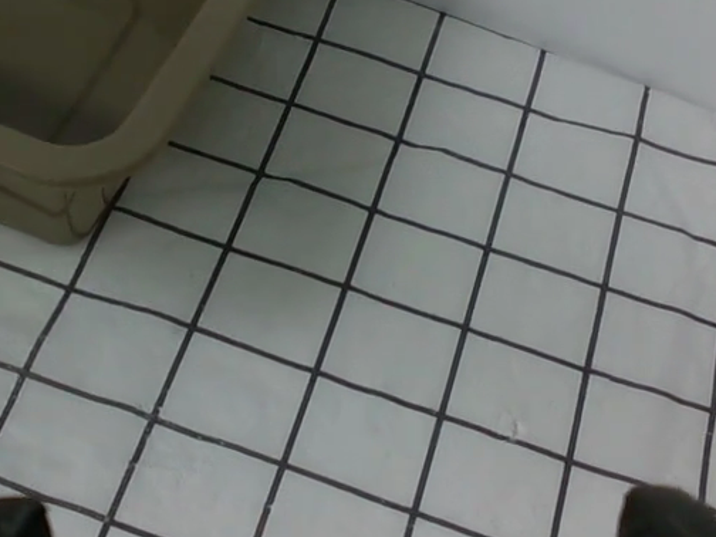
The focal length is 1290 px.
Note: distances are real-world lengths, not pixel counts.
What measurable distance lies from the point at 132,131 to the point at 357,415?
0.134 metres

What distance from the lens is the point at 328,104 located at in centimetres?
54.1

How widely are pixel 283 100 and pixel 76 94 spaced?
86mm

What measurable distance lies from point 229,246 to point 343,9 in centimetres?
14.1

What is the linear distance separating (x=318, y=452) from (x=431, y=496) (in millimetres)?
42

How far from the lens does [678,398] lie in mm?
490

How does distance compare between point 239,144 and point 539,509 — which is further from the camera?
point 239,144

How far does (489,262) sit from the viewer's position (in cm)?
51.1

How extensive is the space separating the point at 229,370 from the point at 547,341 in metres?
0.123

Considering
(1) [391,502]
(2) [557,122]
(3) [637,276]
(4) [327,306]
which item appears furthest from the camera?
(2) [557,122]

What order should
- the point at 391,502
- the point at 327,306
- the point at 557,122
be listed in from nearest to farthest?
1. the point at 391,502
2. the point at 327,306
3. the point at 557,122

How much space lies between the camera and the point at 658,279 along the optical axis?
520 millimetres

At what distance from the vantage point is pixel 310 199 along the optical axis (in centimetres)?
51.3

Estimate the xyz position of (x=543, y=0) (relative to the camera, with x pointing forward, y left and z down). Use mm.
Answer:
(563, -80, -116)

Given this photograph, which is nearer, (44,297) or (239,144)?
(44,297)

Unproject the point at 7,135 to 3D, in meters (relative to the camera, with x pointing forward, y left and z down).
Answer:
(0.392, 0.108, -0.041)

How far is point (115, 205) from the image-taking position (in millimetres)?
494

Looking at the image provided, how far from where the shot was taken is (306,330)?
18.81 inches

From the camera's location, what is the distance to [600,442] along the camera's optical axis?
1.555 feet

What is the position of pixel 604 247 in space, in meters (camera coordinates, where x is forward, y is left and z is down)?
(0.524, -0.099, -0.008)

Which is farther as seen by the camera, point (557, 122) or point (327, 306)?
point (557, 122)

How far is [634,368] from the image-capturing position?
494mm

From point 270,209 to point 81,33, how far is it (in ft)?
0.381
